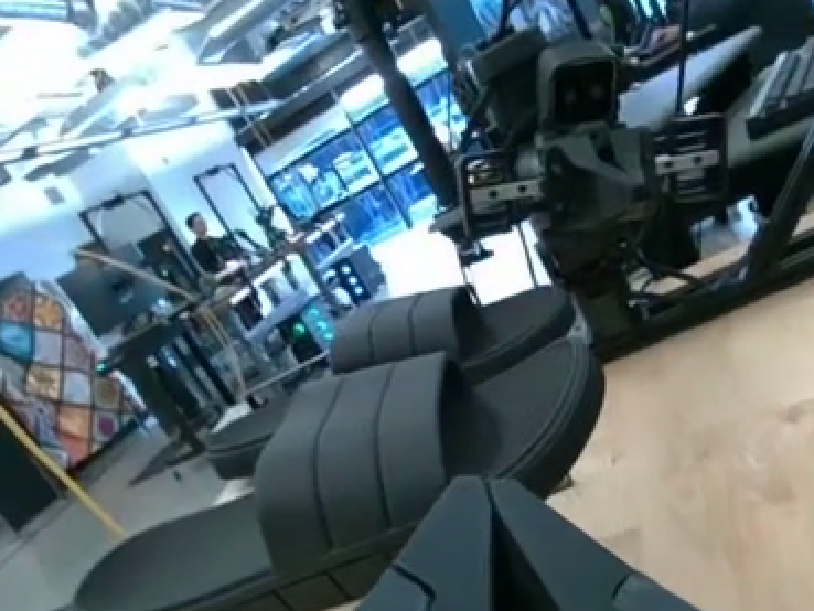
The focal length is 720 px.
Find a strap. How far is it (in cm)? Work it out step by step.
Location: (349, 479)
Edge pixels: (257, 490), (440, 433)
Size in the image = √((440 − 257)² + (490 − 433)²) = 192 px
Actual size ≈ 7.5 cm
Distance from the camera = focal length × actual size ÷ size in the image = 720 × 7.5 ÷ 192 = 28.1 cm
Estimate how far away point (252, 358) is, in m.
4.830
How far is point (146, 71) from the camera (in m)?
5.194
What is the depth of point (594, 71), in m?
0.477
